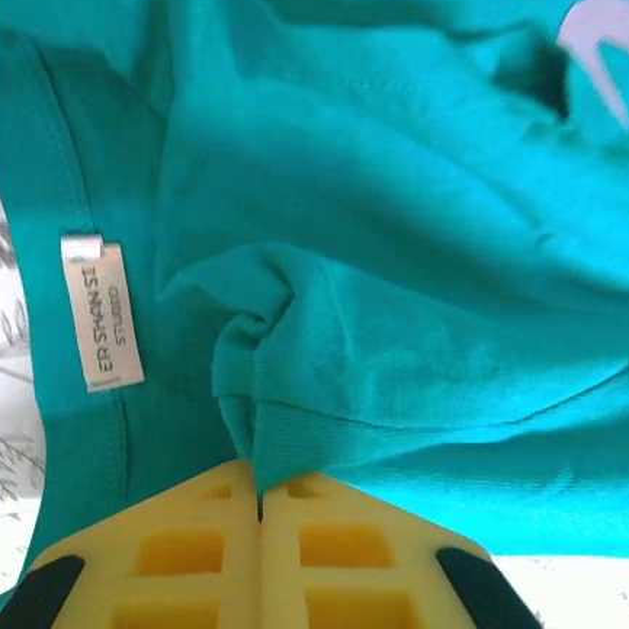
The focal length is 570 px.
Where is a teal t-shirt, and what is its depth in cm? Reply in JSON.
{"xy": [420, 281], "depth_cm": 14.1}
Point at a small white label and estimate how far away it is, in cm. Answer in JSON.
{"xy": [93, 266], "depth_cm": 14.8}
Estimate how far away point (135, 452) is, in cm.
15.4
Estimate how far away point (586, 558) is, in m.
0.184
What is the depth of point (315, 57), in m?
0.140
